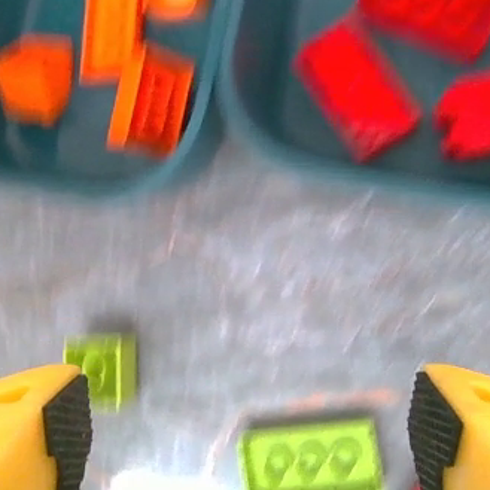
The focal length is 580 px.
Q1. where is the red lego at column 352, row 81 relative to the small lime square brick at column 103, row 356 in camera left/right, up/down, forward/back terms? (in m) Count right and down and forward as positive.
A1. (0.124, -0.138, -0.012)

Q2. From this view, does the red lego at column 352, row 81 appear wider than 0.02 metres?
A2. yes

